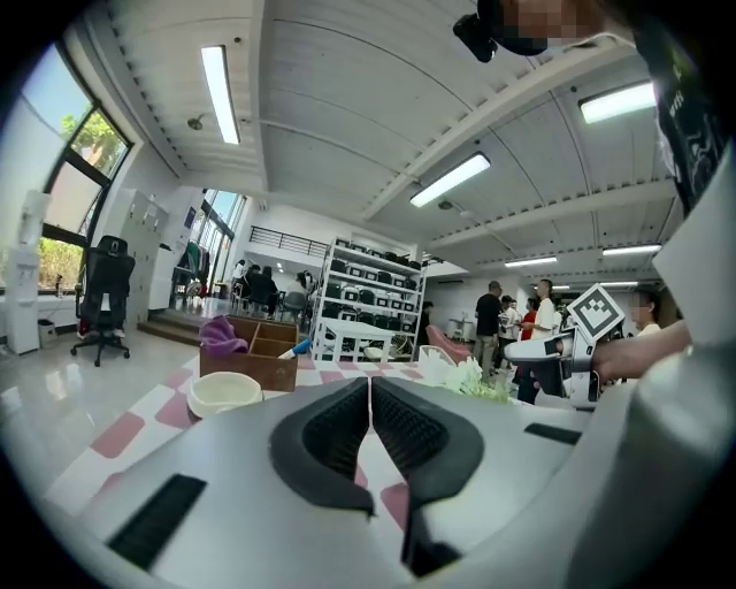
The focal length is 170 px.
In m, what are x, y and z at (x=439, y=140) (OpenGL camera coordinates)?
(0.781, 1.644, -1.422)

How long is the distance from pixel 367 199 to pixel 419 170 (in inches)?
52.13

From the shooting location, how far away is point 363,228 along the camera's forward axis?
11.821ft

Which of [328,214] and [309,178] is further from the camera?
[328,214]

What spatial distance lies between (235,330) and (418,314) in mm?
3313

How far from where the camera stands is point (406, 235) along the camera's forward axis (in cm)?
384.1

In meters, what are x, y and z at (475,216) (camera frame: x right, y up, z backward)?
(1.984, 1.411, -2.722)

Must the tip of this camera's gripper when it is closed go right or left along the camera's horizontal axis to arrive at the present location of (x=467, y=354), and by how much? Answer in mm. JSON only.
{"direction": "right", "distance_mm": 1357}

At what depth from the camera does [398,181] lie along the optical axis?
2195mm

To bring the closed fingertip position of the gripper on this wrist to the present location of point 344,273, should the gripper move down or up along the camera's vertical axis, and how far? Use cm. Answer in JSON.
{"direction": "up", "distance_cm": 39.4}

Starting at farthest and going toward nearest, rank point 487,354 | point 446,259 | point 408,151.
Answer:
1. point 446,259
2. point 487,354
3. point 408,151

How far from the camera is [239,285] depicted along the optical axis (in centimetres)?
321.4

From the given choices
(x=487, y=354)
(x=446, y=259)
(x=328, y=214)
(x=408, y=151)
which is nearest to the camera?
(x=408, y=151)

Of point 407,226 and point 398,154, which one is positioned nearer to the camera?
point 398,154

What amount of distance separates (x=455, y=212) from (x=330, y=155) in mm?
2282

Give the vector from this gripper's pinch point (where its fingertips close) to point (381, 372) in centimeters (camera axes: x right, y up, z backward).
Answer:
(3.7, -19.4, -40.9)

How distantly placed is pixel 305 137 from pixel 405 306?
3222 millimetres

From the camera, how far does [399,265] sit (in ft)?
10.751

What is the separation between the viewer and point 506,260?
4.085m

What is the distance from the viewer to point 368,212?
3.136m

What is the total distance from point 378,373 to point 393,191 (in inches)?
100.59

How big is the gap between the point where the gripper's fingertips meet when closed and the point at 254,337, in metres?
0.331

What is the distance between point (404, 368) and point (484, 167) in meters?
1.973

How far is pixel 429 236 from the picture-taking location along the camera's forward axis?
12.994ft

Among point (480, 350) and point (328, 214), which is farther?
point (328, 214)

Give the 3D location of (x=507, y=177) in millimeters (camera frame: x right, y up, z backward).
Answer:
(1835, 1518, -1639)

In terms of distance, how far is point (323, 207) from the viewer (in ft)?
10.067
